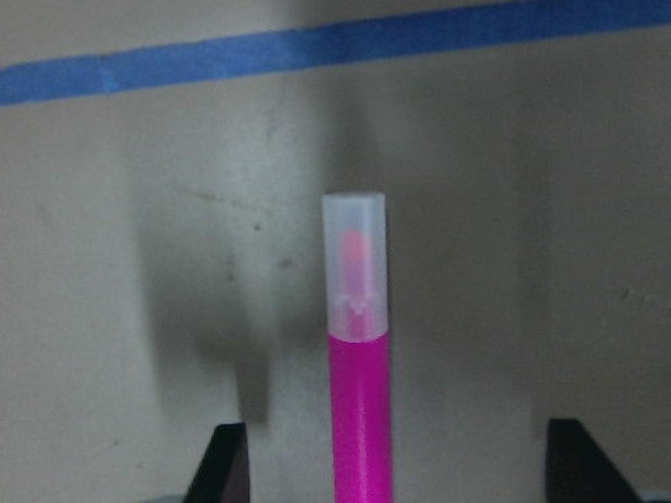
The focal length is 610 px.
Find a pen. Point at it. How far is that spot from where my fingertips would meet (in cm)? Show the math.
Where the fingertips would meet: pixel (394, 445), depth ≈ 16.0 cm
Pen: pixel (353, 217), depth ≈ 15.7 cm
Forward = object depth - fingertip depth = 15.7 - 16.0 = -0.3 cm
Right of the fingertips ≈ -1.1 cm
Down from the fingertips ≈ -6.0 cm
Distance = √(forward² + right² + down²) = √((-0.3)² + (-1.1)² + (-6.0)²) = 6.1 cm
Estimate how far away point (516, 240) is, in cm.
15.7
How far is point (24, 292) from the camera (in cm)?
16.3
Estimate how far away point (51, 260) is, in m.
0.161
